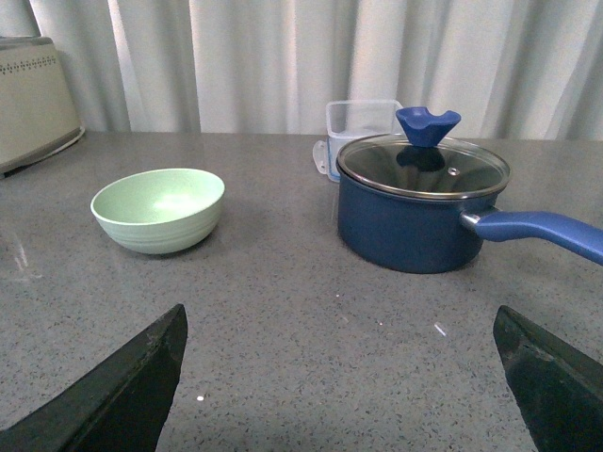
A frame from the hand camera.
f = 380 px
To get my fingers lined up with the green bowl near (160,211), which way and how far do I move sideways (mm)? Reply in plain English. To be in line with the green bowl, the fingertips should slide 181 mm left.
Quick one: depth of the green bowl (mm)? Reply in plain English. Relative to the camera, the green bowl sits at a depth of 454 mm.
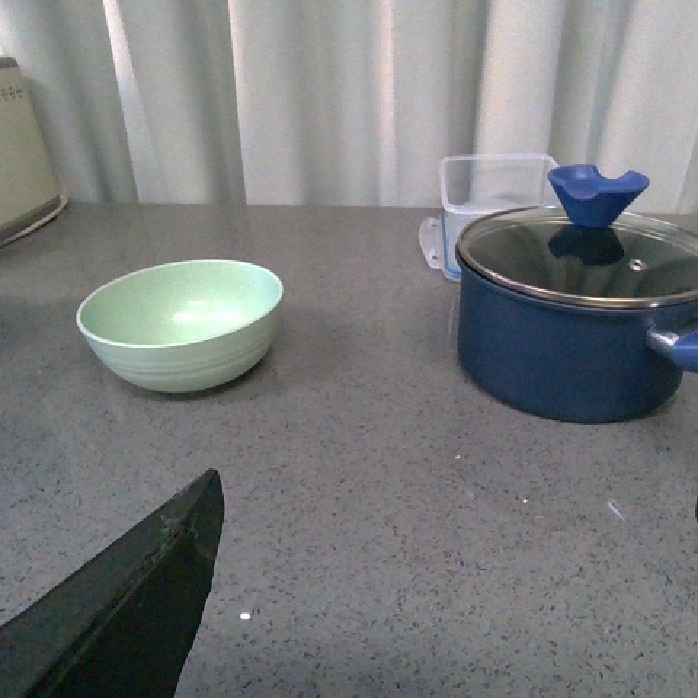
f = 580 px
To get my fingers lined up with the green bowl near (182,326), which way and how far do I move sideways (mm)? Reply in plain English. To be in line with the green bowl, the fingertips should slide 180 mm left.
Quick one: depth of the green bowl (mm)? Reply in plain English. Relative to the camera, the green bowl sits at a depth of 454 mm.
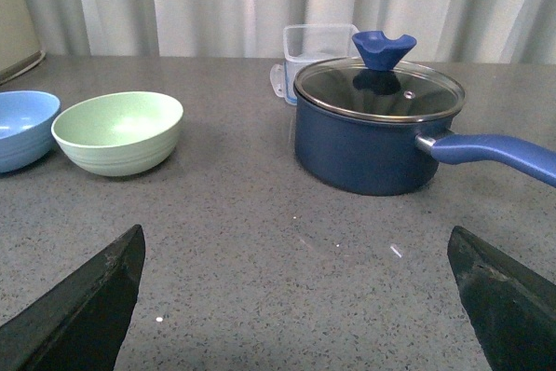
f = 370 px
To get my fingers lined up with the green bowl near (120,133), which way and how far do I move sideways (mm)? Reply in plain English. To be in line with the green bowl, the fingertips should slide 179 mm left.
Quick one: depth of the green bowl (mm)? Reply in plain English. Relative to the camera, the green bowl sits at a depth of 455 mm.
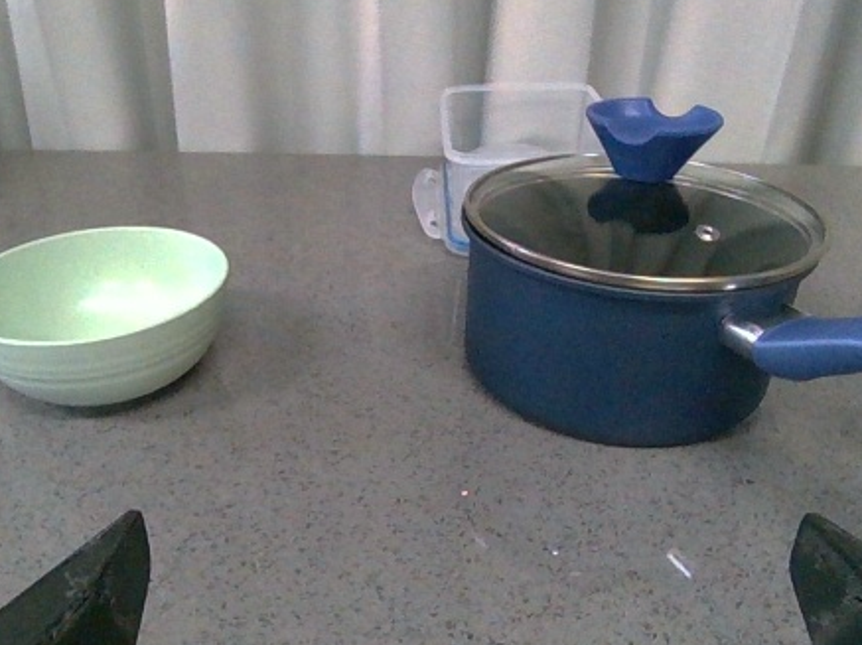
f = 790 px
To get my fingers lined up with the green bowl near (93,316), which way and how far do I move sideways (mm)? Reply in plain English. To be in line with the green bowl, the fingertips should slide 181 mm left.
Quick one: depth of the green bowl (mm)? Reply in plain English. Relative to the camera, the green bowl sits at a depth of 454 mm.
